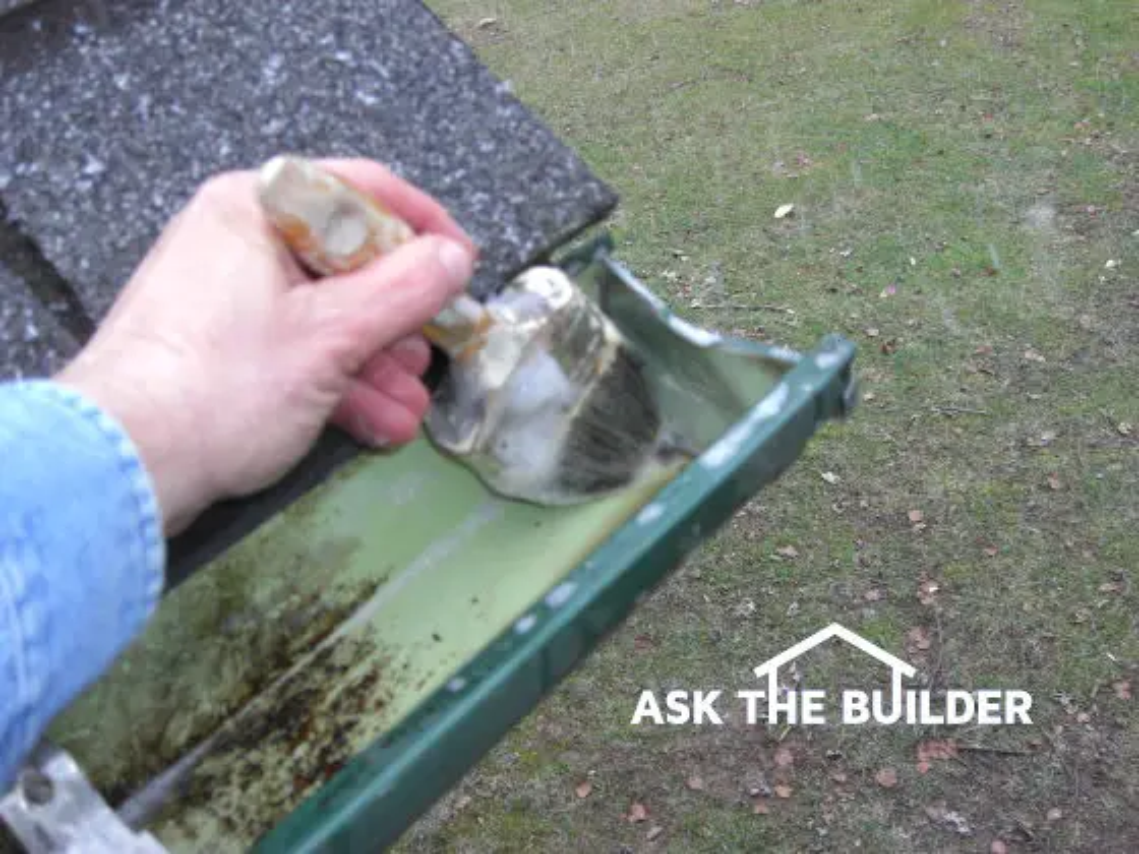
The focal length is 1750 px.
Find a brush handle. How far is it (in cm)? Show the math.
Pixel: (350, 236)
Opposite edges: (263, 167), (481, 336)
Size in the image = √((481 - 263)² + (336 - 167)²) = 276 px
Physical size ≈ 8.5 cm
Depth = focal length · physical size / size in the image = 1750 · 8.5 / 276 = 53.9 cm
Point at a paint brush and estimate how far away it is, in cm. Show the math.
Pixel: (503, 356)
Opposite edges: (267, 165), (657, 474)
Size in the image = √((657 - 267)² + (474 - 165)²) = 498 px
Physical size ≈ 17.9 cm
Depth = focal length · physical size / size in the image = 1750 · 17.9 / 498 = 62.9 cm
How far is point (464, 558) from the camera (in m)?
0.641
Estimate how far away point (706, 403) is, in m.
0.669
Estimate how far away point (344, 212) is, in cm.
54.1
